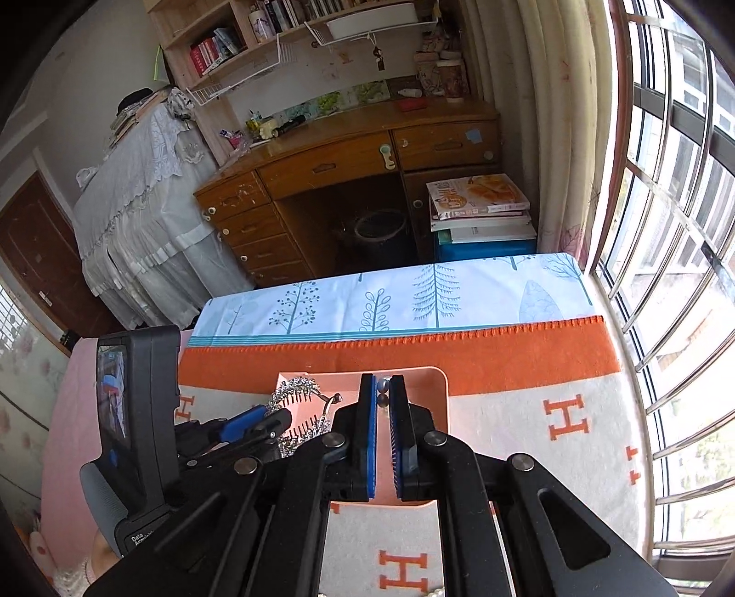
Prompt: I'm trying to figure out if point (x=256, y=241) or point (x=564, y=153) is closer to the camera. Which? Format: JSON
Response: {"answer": "point (x=564, y=153)"}

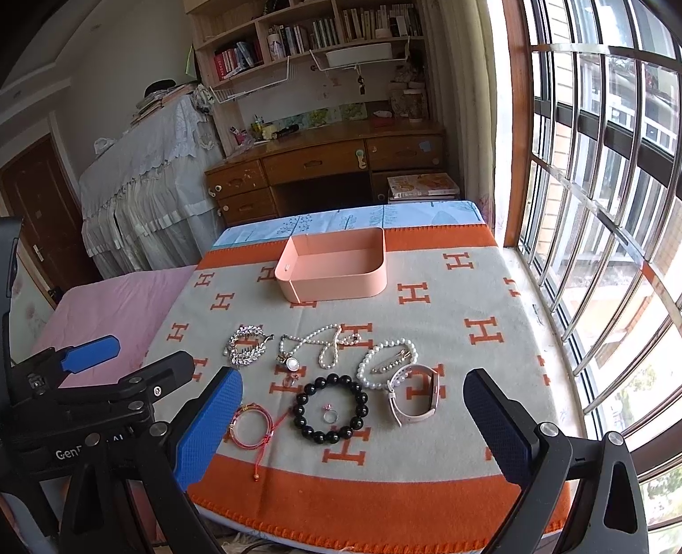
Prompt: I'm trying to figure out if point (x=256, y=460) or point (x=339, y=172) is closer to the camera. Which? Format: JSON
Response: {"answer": "point (x=256, y=460)"}

